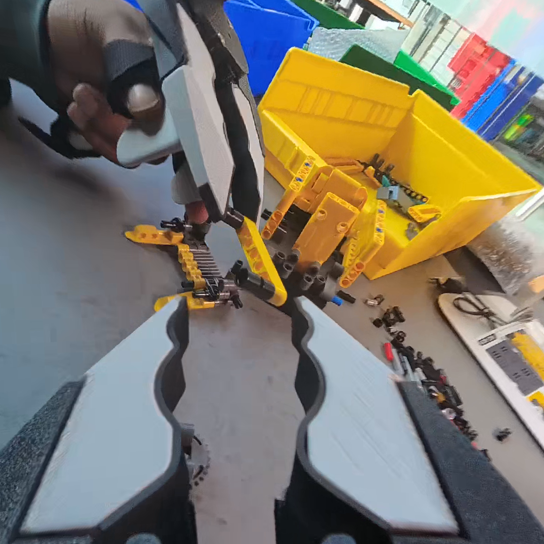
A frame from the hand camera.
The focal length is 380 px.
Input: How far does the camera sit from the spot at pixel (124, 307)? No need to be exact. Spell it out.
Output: Twenty-one centimetres
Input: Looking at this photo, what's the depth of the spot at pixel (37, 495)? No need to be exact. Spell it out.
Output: Six centimetres
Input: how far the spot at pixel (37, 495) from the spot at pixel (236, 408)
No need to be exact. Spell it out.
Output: Fifteen centimetres
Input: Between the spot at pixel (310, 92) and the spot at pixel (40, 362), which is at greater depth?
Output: The spot at pixel (310, 92)
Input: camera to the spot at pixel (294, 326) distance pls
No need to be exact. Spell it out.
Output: Thirteen centimetres
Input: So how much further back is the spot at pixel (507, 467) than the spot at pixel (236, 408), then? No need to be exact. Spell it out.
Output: Seven centimetres
